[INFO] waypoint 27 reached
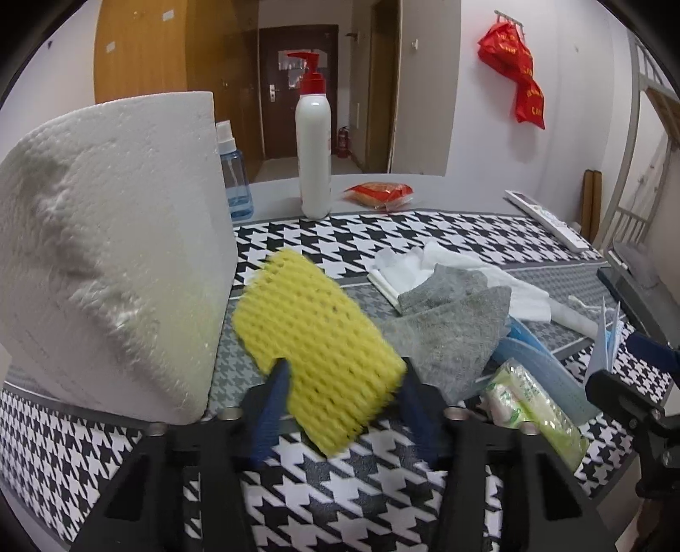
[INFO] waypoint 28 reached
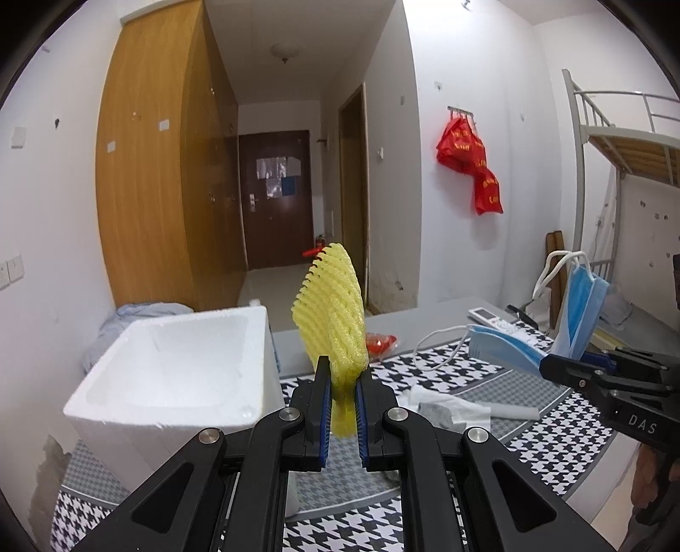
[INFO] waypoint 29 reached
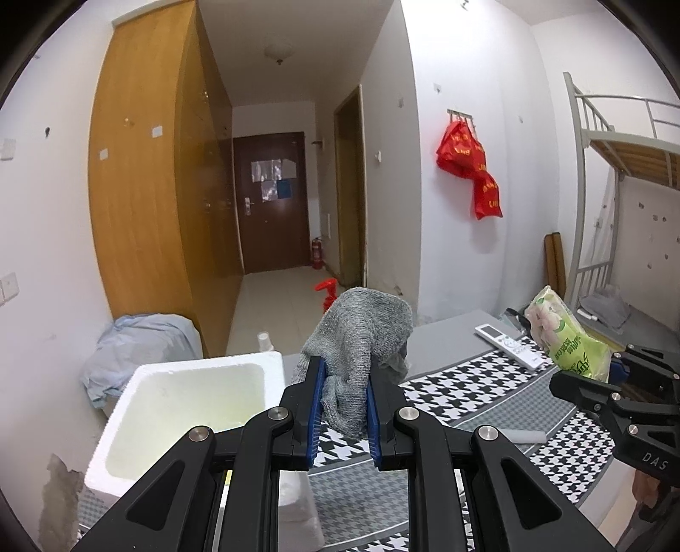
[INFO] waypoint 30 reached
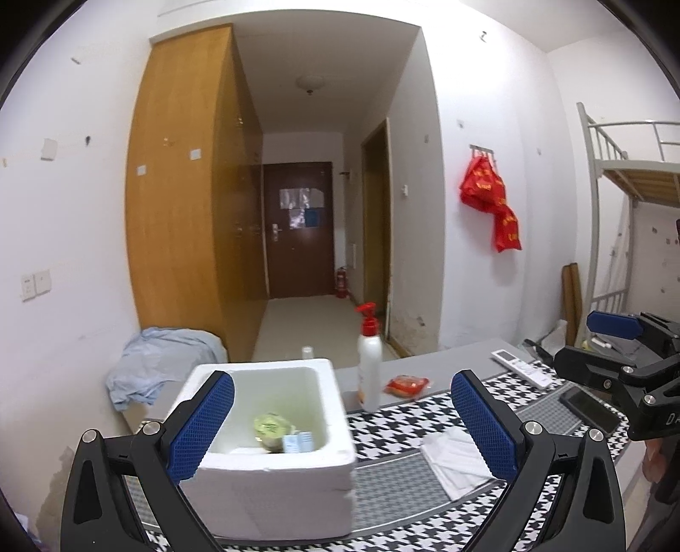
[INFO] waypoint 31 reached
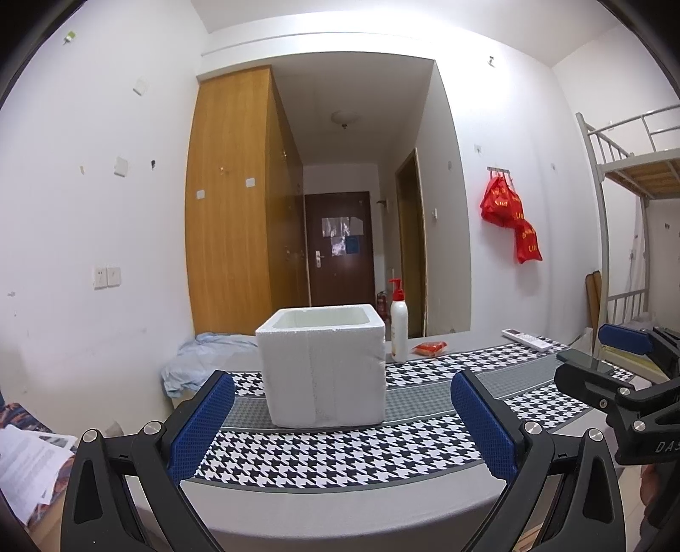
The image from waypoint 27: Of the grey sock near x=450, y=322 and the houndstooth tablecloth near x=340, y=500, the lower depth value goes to the houndstooth tablecloth.
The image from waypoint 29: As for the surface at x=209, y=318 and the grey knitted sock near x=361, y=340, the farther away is the surface at x=209, y=318.
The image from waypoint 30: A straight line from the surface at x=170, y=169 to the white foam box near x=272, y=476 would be 152.0 cm long.
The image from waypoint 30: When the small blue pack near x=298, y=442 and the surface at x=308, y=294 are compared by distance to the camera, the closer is the small blue pack near x=298, y=442.
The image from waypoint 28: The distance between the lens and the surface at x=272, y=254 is 376.2 cm.
